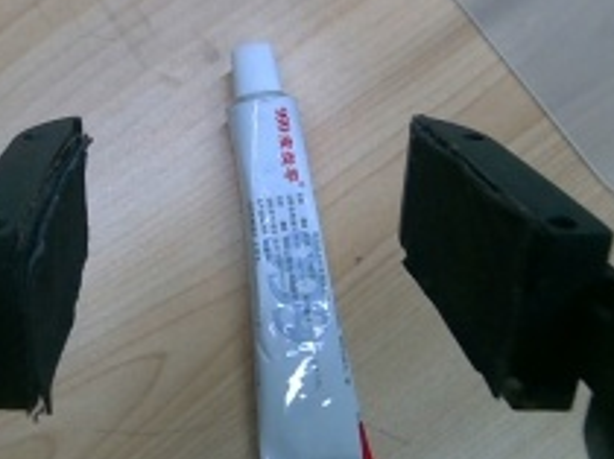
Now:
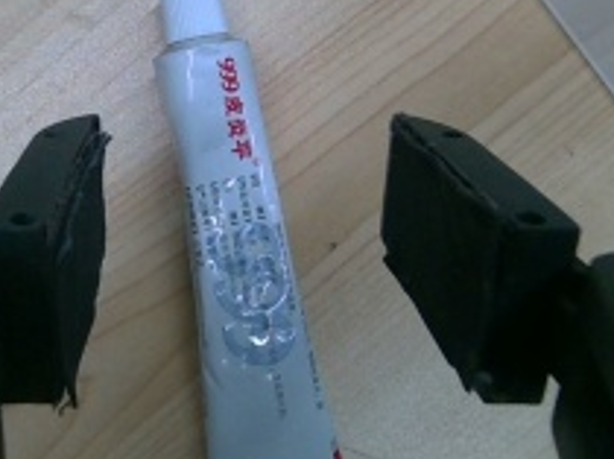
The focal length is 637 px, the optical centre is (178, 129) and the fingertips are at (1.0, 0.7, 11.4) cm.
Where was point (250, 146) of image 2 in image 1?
[297, 173]
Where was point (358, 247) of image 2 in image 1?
[379, 260]
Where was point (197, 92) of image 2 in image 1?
[259, 131]
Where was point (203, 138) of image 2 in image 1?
[262, 165]
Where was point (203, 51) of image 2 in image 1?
[264, 101]
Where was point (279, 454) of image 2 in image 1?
[316, 413]
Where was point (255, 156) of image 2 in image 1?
[301, 180]
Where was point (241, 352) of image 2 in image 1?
[286, 330]
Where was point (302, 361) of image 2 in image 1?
[334, 342]
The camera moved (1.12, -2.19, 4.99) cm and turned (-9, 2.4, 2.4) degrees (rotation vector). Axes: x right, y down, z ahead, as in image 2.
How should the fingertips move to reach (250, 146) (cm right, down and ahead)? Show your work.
In image 1: (297, 173)
Lens distortion: small
Without the rotation = (297, 173) rotated by (9, -2.4, -2.4) degrees = (269, 68)
Shift in y = 68 − 146 = -78 px
Pixels from centre = 68 − 129 = -61 px
Depth = (focal length × move down − pixels from centre × move ahead) / shift = (637 × (-2.19) − (-61) × 4.99) / (-78) = (-1395.03 − (-304.39)) / (-78) = -1090.64 / (-78) = 14.0 cm
Right of the camera = (x − centre x) × depth / focal length = (250 − 178) × 14.0 / 637 = 1.6 cm
Down from the camera = (y − centre y) × depth / focal length = (146 − 129) × 14.0 / 637 = 0.4 cm
Offset = (right, down, depth) − fingertips = (1.6, 0.4, 14.0) − (1.0, 0.7, 11.4) = (0.6, -0.3, 2.6) cm
Is that point where the fingertips would close? no
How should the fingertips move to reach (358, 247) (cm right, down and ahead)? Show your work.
In image 1: (379, 260)
Lens distortion: small
Without the rotation = (379, 260) rotated by (9, -2.4, -2.4) degrees = (350, 150)
Shift in y = 150 − 247 = -97 px
Pixels from centre = 150 − 129 = 21 px
Depth = (focal length × move down − pixels from centre × move ahead) / shift = (637 × (-2.19) − 21 × 4.99) / (-97) = (-1395.03 − 104.79) / (-97) = -1499.82 / (-97) = 15.5 cm
Right of the camera = (x − centre x) × depth / focal length = (358 − 178) × 15.5 / 637 = 4.4 cm
Down from the camera = (y − centre y) × depth / focal length = (247 − 129) × 15.5 / 637 = 2.9 cm
Offset = (right, down, depth) − fingertips = (4.4, 2.9, 15.5) − (1.0, 0.7, 11.4) = (3.4, 2.2, 4.1) cm
Is that point where the fingertips would close? no
